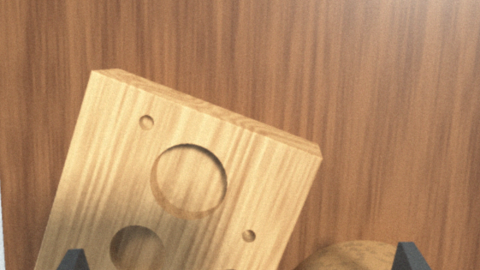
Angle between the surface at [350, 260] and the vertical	2°
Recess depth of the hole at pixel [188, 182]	0.009 m
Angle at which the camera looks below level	79°
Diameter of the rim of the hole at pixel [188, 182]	0.027 m
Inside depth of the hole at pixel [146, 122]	0.005 m
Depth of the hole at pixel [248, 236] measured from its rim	0.007 m
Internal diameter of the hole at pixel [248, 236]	0.005 m
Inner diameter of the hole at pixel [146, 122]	0.005 m
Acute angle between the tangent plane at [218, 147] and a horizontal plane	0°
